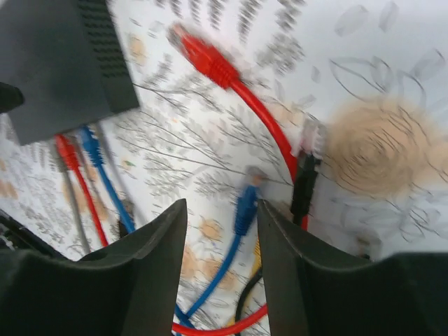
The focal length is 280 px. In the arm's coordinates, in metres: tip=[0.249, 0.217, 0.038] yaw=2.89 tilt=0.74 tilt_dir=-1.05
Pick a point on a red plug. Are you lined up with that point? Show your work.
Red plug: pixel (203, 55)
Where the gripper would land, going straight down: (241, 191)
Error right in the image: about -0.017 m
Error up in the image: about 0.076 m
Image right, in the arm's axes = (cos(yaw), sin(yaw)) = (cos(2.89), sin(2.89)) = (-0.969, 0.249)
Image up, in the arm's axes = (-sin(yaw), cos(yaw)) = (-0.249, -0.969)
Move = error right * image right + error up * image up = -0.017 * (-0.969, 0.249) + 0.076 * (-0.249, -0.969) = (-0.002, -0.078) m
New position = tip + move = (0.249, 0.217) + (-0.002, -0.078) = (0.247, 0.139) m
Distance to move = sqrt((-0.002)^2 + (-0.078)^2) = 0.078 m
Lined up (within 0.02 m)? 0.078 >= 0.02, so no
